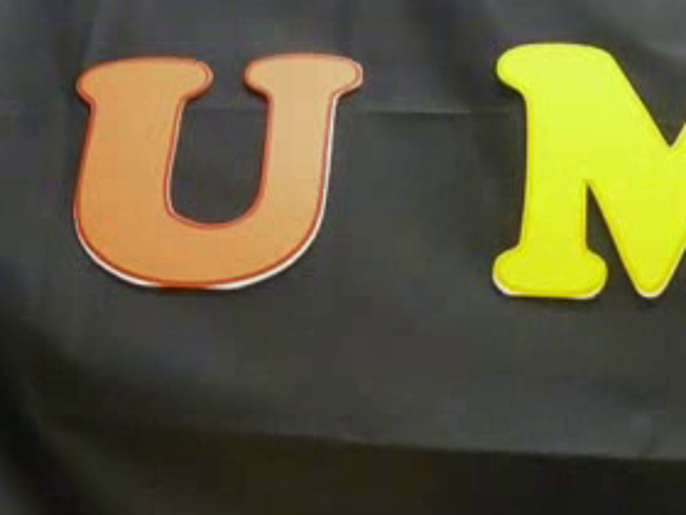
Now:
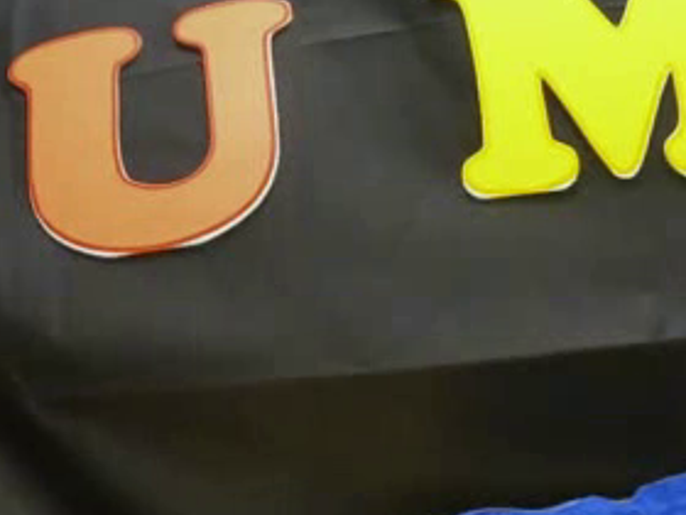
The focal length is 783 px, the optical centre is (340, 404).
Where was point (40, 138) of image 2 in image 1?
[95, 154]
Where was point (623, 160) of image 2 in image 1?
[649, 279]
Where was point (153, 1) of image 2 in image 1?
[232, 39]
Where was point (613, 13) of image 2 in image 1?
[669, 131]
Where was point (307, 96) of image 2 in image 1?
[360, 163]
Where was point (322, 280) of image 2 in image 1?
[340, 344]
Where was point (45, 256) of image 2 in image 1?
[76, 271]
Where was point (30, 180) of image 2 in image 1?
[77, 193]
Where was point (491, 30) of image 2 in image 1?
[549, 129]
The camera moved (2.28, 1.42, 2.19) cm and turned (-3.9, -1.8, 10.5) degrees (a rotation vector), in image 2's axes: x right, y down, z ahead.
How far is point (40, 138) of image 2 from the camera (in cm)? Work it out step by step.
In image 1: (95, 154)
Lens distortion: too large to triangulate
Depth ≈ 71.5 cm
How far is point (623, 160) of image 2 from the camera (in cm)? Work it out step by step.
In image 1: (649, 279)
Lens distortion: too large to triangulate
Depth ≈ 65.8 cm
